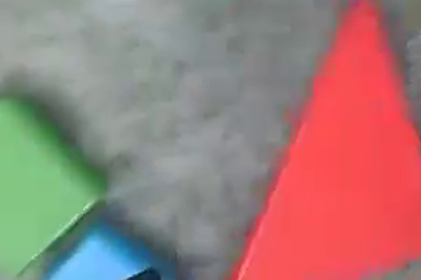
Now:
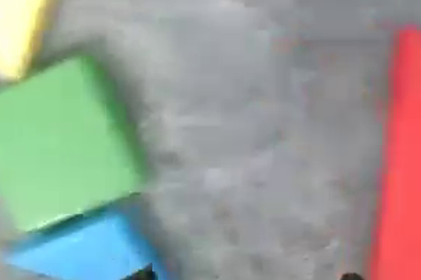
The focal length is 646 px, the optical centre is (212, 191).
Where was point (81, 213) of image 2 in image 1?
[58, 240]
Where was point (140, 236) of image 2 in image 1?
[124, 243]
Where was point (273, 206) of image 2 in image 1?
[243, 176]
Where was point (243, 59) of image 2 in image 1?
[156, 45]
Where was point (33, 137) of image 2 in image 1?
out of view
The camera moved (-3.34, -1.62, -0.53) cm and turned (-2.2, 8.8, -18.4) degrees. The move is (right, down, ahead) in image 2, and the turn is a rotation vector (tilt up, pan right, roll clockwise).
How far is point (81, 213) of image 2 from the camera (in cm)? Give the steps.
In image 1: (58, 240)
Lens distortion: small
With the camera's turn undone = (58, 240) rotated by (2.2, -8.8, 18.4) degrees = (-54, 147)
Parallax in x = -54 - 81 = -135 px
Pixels from centre = -54 - 212 = -266 px
Depth = (focal length · move right - pixels from centre · move ahead) / parallax = (646 · (-3.34) - (-266) · (-0.53)) / (-135) = (-2157.64 - 140.98) / (-135) = -2298.62 / (-135) = 17.0 cm
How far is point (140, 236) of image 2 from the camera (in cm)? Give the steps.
In image 1: (124, 243)
Lens distortion: small
With the camera's turn undone = (124, 243) rotated by (2.2, -8.8, 18.4) degrees = (13, 172)
Parallax in x = 13 - 140 = -127 px
Pixels from centre = 13 - 212 = -199 px
Depth = (focal length · move right - pixels from centre · move ahead) / parallax = (646 · (-3.34) - (-199) · (-0.53)) / (-127) = (-2157.64 - 105.47) / (-127) = -2263.11 / (-127) = 17.8 cm
